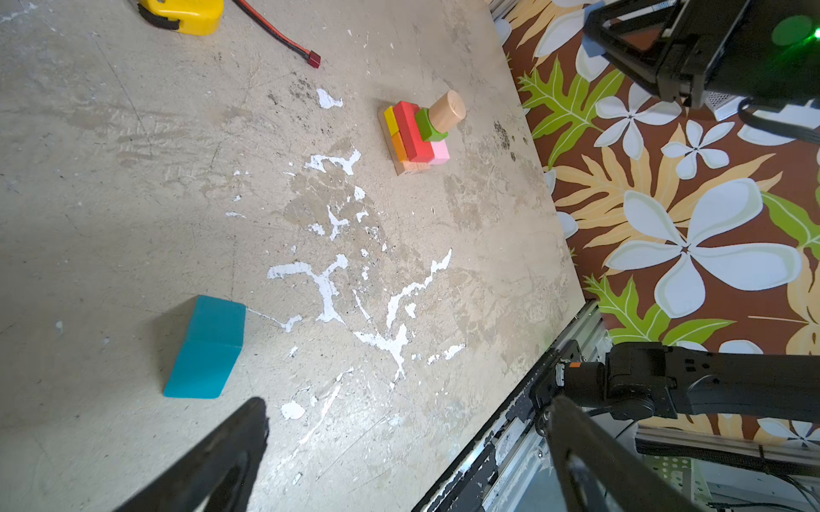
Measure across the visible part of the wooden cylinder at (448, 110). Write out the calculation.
Real size ≈ 3.9 cm
Edge pixels: (432, 125), (462, 99)
Size in the image = √((462 − 432)² + (125 − 99)²) = 40 px
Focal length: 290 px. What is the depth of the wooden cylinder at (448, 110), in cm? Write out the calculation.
Distance from the camera = focal length × real size ÷ size in the image = 290 × 3.9 ÷ 40 = 28.3 cm
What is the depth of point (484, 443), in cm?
33.6
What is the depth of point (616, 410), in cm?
38.2
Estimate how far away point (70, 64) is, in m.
0.176
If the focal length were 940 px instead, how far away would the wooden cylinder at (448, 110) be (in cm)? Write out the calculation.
Distance from the camera = focal length × real size ÷ size in the image = 940 × 3.9 ÷ 40 = 91.7 cm
